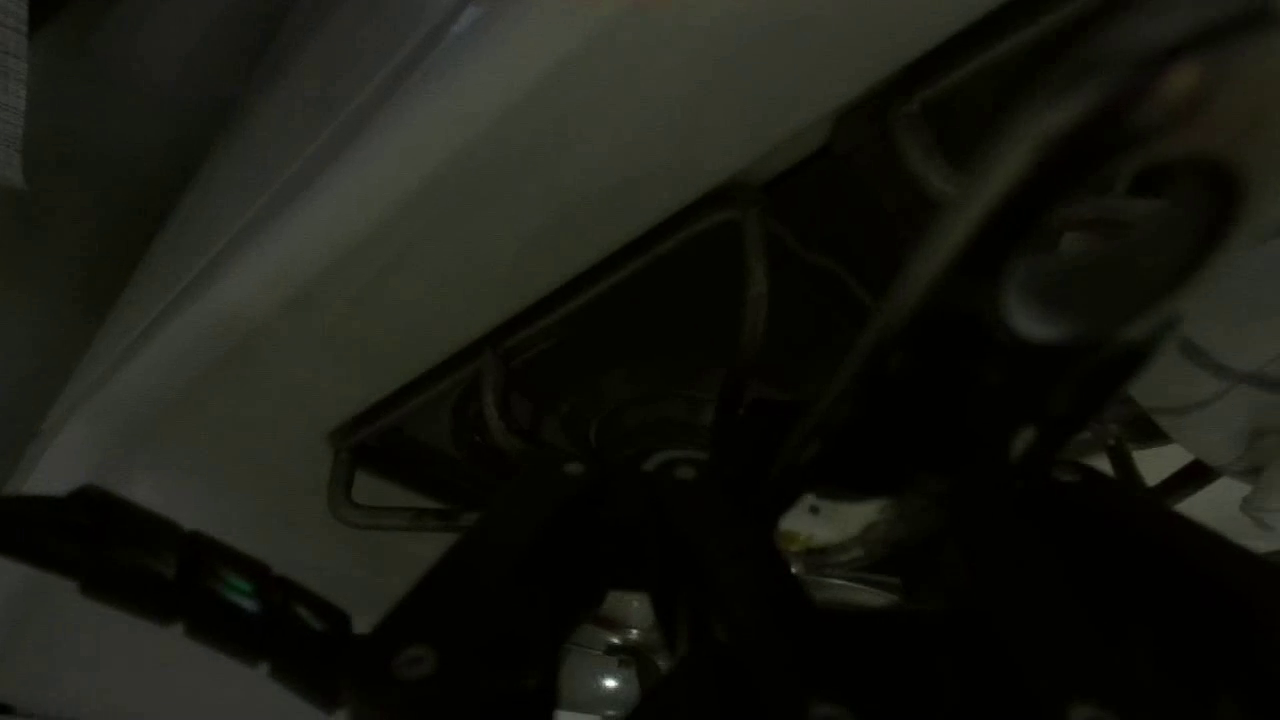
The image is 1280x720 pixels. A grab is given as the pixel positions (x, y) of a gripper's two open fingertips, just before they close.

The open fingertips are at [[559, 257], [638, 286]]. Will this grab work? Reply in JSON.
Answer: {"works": false, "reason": "misses"}

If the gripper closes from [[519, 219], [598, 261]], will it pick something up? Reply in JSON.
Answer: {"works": false, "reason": "misses"}

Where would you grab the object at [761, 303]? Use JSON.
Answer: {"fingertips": [[695, 237], [788, 269]]}

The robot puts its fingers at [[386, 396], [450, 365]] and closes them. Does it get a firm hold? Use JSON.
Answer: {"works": false, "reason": "misses"}

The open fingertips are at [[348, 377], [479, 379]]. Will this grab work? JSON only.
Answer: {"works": false, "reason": "finger_hits_object"}

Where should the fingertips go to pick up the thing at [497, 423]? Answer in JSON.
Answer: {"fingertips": [[473, 395], [540, 363]]}

